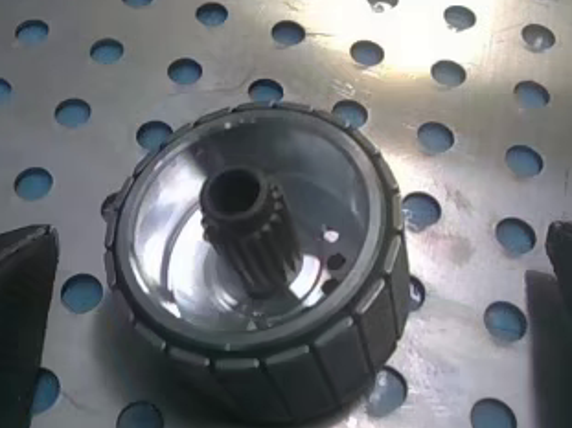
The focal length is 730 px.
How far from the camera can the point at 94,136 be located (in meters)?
0.119

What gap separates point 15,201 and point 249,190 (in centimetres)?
4.8

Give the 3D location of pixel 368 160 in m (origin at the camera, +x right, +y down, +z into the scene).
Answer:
(0.010, -0.006, 0.089)

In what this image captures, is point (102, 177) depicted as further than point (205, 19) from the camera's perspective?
No

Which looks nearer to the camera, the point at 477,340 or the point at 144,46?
the point at 477,340

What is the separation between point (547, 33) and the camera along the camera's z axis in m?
0.141

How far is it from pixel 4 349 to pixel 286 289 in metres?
0.033

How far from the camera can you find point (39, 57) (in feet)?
0.417

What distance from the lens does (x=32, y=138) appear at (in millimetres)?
118

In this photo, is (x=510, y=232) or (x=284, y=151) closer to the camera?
(x=284, y=151)

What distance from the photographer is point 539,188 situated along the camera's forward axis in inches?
4.76

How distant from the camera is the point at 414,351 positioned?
0.104m

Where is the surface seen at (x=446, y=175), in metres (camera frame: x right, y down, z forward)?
(0.026, -0.006, 0.120)

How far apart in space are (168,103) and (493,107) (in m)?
0.057

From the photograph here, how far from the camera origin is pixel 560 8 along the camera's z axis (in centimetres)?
14.4

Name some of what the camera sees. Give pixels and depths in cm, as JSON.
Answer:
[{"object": "metal roller", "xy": [258, 258], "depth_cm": 8.2}]

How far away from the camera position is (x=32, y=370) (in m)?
0.095

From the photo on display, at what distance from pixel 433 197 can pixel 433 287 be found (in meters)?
0.016
